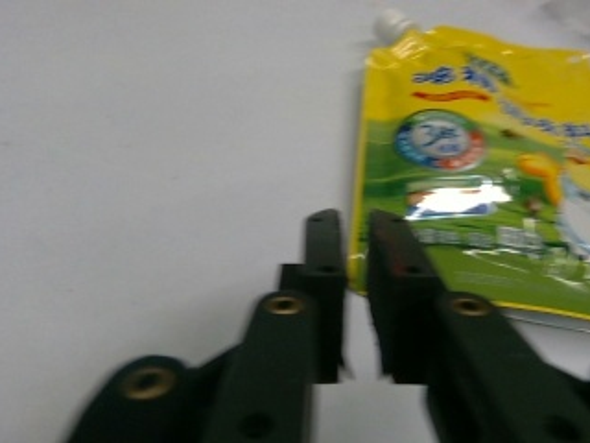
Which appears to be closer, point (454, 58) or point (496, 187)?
point (496, 187)

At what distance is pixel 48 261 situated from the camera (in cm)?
15.7

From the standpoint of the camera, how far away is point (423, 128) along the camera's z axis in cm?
18.7

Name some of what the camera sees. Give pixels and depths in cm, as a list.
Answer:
- pouch (513,185): 16.8 cm

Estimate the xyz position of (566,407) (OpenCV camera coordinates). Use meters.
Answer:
(0.033, 0.023, 0.047)

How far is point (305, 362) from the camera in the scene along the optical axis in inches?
2.27

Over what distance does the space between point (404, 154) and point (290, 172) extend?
0.055 metres

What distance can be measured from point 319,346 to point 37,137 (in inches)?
7.33

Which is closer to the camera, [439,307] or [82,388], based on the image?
[439,307]

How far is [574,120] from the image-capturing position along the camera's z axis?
217mm

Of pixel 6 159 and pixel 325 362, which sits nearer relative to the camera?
pixel 325 362

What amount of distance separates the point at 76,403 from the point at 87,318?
0.094ft

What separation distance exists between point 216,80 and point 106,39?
0.079 meters

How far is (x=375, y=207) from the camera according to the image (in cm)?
16.9

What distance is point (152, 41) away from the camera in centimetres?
25.5

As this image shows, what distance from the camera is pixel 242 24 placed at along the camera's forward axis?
0.275 meters

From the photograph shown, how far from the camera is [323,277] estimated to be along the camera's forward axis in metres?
0.077

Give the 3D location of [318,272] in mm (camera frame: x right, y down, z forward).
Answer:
(5, 10, 78)
